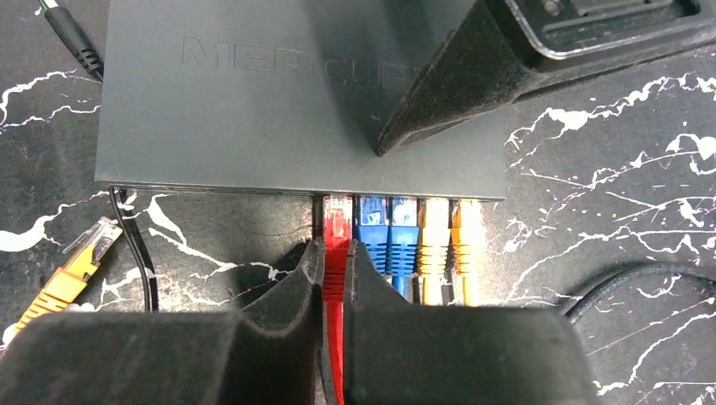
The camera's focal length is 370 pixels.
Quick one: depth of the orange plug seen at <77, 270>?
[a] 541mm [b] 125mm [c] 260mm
b
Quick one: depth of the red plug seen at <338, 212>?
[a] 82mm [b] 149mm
b
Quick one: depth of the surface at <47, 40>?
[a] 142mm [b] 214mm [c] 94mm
a
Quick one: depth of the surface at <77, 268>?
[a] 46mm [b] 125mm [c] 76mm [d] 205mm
b
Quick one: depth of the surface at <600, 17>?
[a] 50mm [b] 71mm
b
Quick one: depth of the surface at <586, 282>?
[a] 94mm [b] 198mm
b
